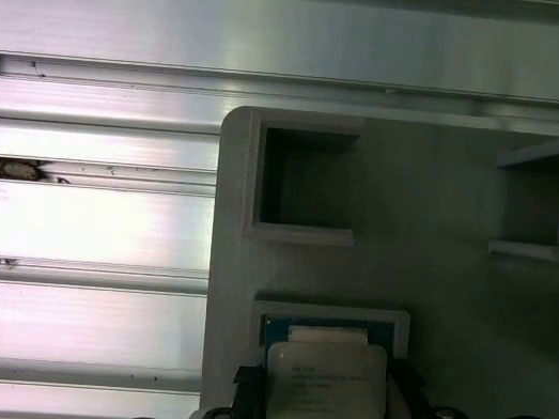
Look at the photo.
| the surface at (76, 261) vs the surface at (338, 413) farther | The surface at (76, 261) |
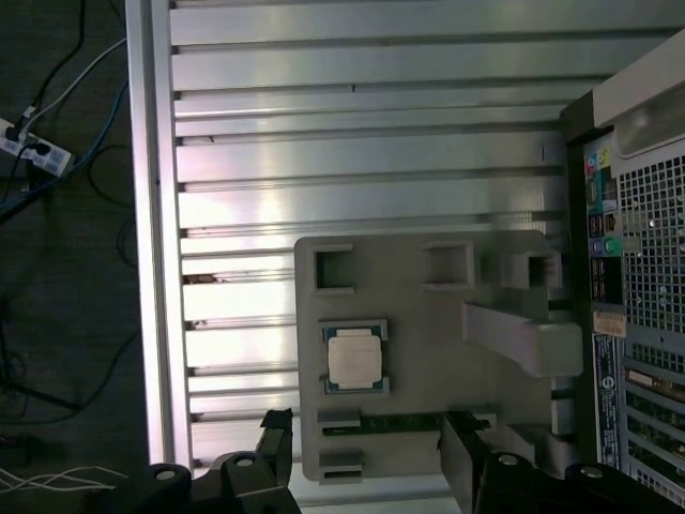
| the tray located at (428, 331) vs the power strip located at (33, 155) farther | The power strip |
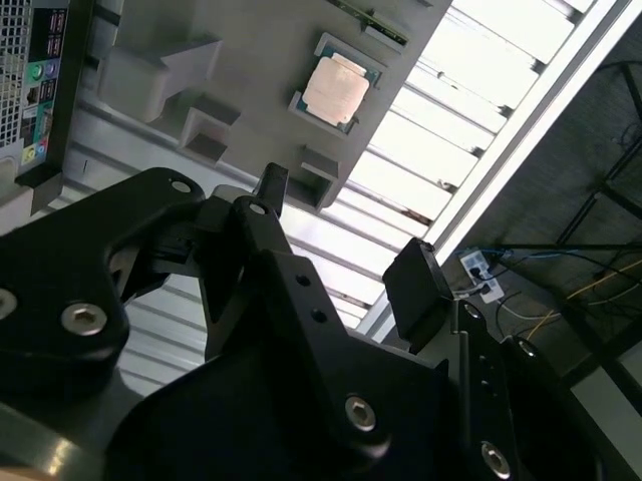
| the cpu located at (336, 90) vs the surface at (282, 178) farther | The cpu located at (336, 90) |
